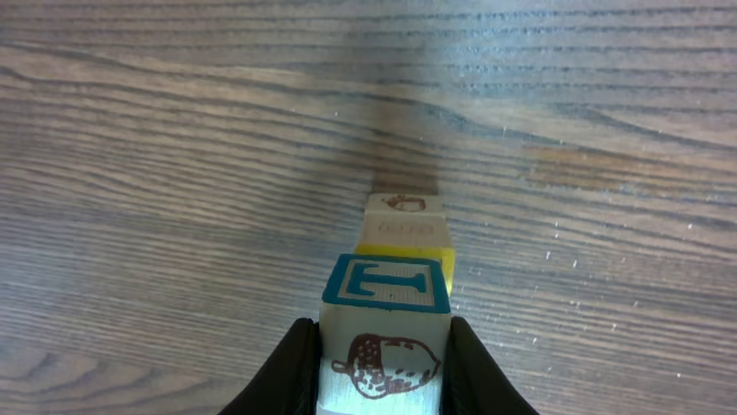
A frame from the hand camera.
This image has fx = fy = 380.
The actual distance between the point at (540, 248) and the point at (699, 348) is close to 9.4 centimeters.
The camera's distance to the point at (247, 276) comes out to 18.8 centimeters.
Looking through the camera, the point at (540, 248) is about 17.1 centimeters away.
